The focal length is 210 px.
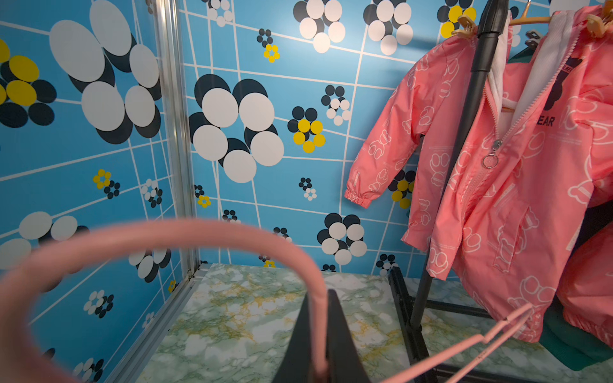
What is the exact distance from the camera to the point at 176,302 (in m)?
0.539

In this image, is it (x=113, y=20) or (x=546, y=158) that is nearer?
(x=546, y=158)

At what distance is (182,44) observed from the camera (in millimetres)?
521

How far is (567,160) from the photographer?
10.17 inches

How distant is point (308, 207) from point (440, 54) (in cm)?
45.9

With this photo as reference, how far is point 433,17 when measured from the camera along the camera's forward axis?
1.662 feet

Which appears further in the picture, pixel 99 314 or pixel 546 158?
pixel 99 314

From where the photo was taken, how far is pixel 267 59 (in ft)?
1.736

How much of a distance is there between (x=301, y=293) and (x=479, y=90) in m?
0.583

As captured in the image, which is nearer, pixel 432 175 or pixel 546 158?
pixel 546 158

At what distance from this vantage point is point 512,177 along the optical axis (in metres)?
0.331

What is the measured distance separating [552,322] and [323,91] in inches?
23.91

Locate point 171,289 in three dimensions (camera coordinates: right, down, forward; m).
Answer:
(-0.405, 0.285, 0.596)

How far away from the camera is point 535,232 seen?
0.945ft

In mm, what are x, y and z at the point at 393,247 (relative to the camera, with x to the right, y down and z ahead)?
(246, 200, 683)

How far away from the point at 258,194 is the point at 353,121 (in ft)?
1.092

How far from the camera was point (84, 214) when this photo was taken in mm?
361

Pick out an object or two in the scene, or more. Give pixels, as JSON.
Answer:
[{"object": "bare hanger", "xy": [165, 229]}]
